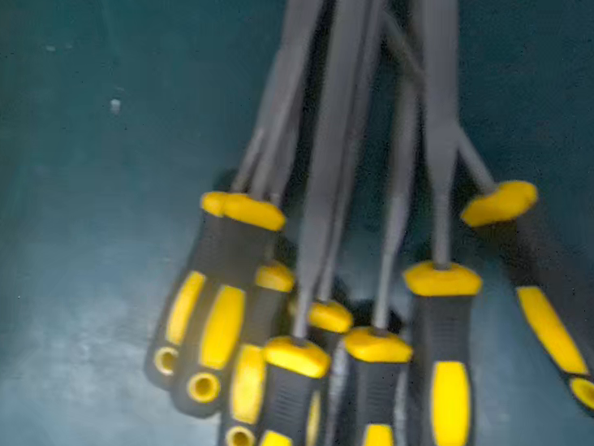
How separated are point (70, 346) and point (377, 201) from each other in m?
0.11

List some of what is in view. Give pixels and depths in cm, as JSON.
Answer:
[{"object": "table", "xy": [58, 104], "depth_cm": 17.1}]

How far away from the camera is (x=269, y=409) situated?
0.16 meters

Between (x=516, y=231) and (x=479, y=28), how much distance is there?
0.170ft

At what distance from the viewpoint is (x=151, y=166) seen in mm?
174

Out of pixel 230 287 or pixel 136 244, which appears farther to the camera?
pixel 136 244

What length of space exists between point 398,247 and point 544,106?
50 mm

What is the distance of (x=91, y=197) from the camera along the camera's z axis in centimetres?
17.5

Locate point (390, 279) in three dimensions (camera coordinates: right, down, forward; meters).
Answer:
(0.024, 0.015, 0.174)

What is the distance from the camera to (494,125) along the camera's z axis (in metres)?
0.17

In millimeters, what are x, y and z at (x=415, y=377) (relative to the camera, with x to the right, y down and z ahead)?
(29, 39, 170)

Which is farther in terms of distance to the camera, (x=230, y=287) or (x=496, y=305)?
(x=496, y=305)

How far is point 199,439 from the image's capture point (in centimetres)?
18.7

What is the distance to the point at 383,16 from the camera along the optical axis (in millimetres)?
166

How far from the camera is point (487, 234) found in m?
0.17

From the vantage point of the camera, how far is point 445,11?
0.16 m
